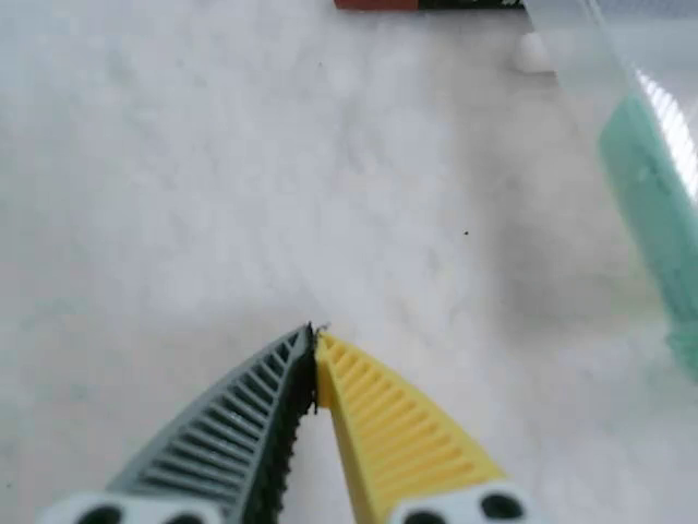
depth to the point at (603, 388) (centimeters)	16.2
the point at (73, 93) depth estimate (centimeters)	18.7
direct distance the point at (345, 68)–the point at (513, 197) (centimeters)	7.8
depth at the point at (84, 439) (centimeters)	16.5
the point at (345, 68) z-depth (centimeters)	18.5
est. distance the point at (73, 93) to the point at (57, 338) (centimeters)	9.2
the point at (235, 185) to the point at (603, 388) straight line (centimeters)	14.3
